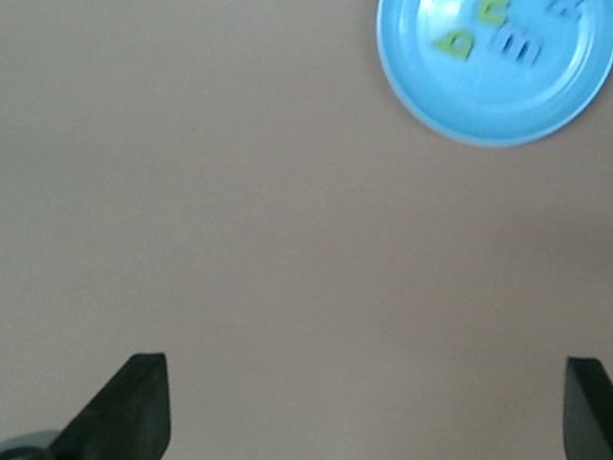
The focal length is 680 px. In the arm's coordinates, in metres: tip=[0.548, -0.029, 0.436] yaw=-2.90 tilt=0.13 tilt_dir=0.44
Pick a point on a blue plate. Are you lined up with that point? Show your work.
Blue plate: at (497, 21)
Going straight down, the gripper lands at: (459, 154)
Offset right in the picture ≈ 0.035 m
Offset up in the picture ≈ 0.115 m
Picture right, in the arm's axes = (cos(yaw), sin(yaw)) = (cos(-2.90), sin(-2.90)) = (-0.971, -0.239)
Picture up, in the arm's axes = (-sin(yaw), cos(yaw)) = (0.239, -0.971)
Move = offset right × picture right + offset up × picture up = 0.035 × (-0.971, -0.239) + 0.115 × (0.239, -0.971) = (-0.007, -0.120) m
Target = tip + move = (0.548, -0.029) + (-0.007, -0.120) = (0.541, -0.149) m
Length of the move = √((-0.007)² + (-0.120)²) = 0.120 m
Lined up (within 0.02 m)? 0.120 ≥ 0.02, so no
